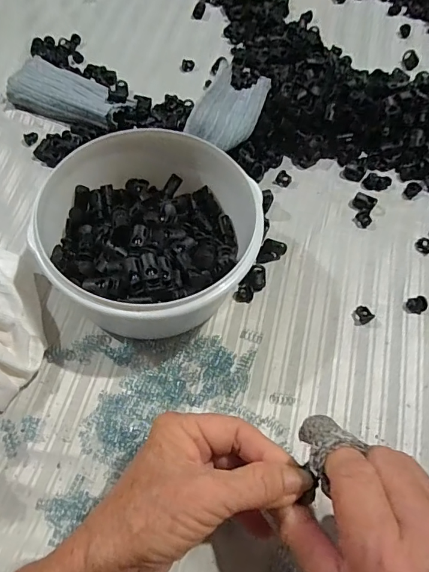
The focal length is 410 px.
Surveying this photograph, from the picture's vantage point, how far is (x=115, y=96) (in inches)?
16.97

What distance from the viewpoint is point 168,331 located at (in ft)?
1.07

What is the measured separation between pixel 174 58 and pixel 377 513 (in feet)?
1.66

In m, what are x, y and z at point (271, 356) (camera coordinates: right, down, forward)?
(0.042, 0.057, 0.331)

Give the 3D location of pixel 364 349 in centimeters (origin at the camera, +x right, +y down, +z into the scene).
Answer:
(11.6, 5.3, 34.5)

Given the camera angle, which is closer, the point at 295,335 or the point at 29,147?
the point at 295,335

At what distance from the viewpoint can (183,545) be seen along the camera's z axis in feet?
0.62

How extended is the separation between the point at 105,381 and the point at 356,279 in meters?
0.23

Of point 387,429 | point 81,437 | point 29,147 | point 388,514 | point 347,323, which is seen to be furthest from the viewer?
point 29,147

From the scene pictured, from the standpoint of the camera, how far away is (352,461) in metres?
0.20

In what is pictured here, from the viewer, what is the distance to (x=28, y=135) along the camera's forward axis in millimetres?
417

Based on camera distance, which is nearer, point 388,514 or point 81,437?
point 388,514

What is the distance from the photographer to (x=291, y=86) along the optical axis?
1.449 feet

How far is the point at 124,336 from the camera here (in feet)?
1.05

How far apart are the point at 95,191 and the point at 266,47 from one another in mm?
294

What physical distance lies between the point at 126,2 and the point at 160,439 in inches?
22.63

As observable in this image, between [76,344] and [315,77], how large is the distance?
35.1cm

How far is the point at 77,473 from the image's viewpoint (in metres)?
0.27

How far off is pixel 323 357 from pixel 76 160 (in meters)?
0.24

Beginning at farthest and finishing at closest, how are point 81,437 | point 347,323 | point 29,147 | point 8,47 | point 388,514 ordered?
point 8,47
point 29,147
point 347,323
point 81,437
point 388,514

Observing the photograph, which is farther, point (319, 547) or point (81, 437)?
point (81, 437)

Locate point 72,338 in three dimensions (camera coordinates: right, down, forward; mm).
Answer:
(-114, 43, 316)

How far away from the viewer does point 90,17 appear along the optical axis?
1.766ft
